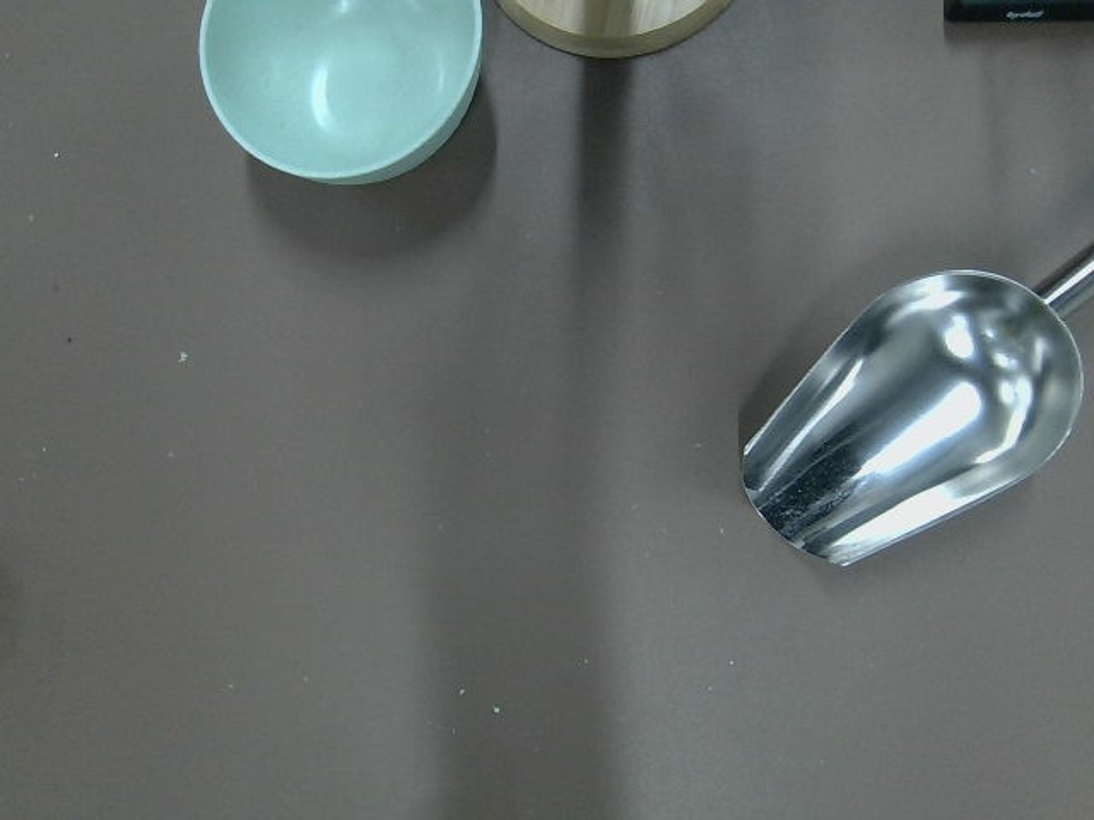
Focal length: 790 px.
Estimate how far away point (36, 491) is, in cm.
43.0
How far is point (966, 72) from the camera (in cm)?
37.7
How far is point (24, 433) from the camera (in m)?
0.432
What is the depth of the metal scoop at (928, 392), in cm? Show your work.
Physical size ≈ 9.9 cm
Opposite edges: (880, 296), (982, 500)
Size in the image = √((982 - 880)² + (500 - 296)²) = 228 px
Depth = focal length · physical size / size in the image = 790 · 9.9 / 228 = 34.3 cm
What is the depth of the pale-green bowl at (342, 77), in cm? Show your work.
Physical size ≈ 12.5 cm
Opposite edges: (205, 92), (474, 92)
Size in the image = 474 - 205 = 269 px
Depth = focal length · physical size / size in the image = 790 · 12.5 / 269 = 36.7 cm
